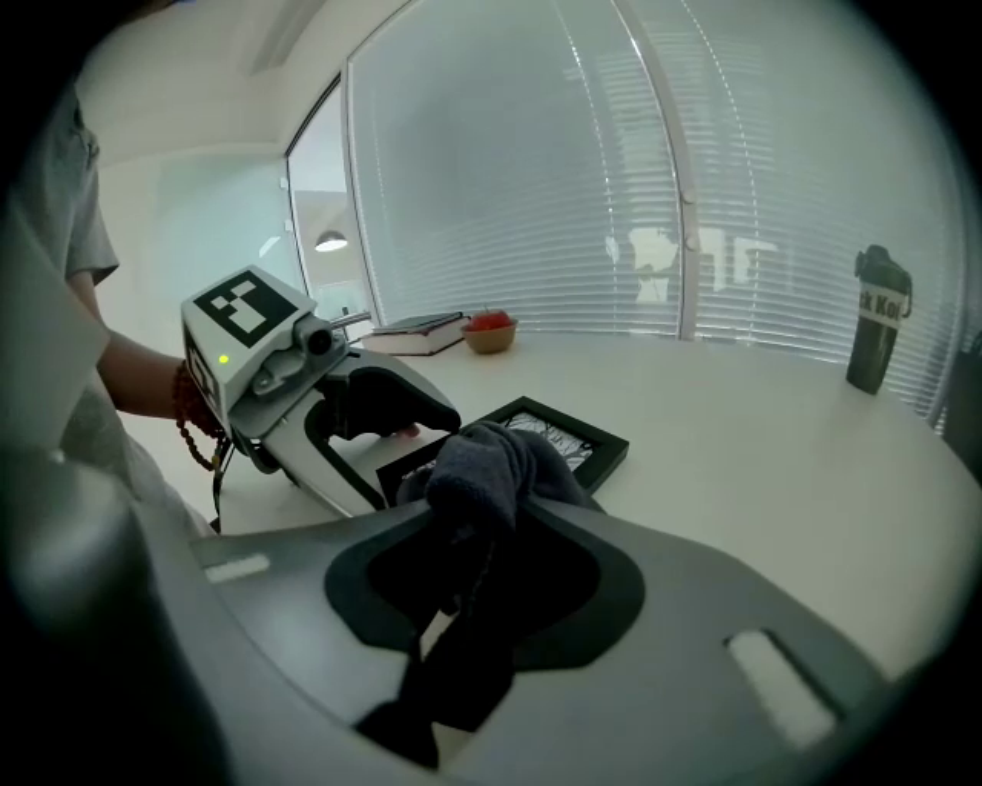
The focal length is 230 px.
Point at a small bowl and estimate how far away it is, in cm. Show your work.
Position in the image: (485, 343)
Edges: (466, 342), (514, 336)
Apparent size = sqrt((514 - 466)**2 + (342 - 336)**2) = 48 px
Actual size ~ 8.7 cm
Distance from the camera = focal length * actual size / apparent size = 230 * 8.7 / 48 = 41.7 cm
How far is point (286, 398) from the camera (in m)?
0.118
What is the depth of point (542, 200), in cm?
47.3
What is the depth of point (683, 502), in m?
0.110
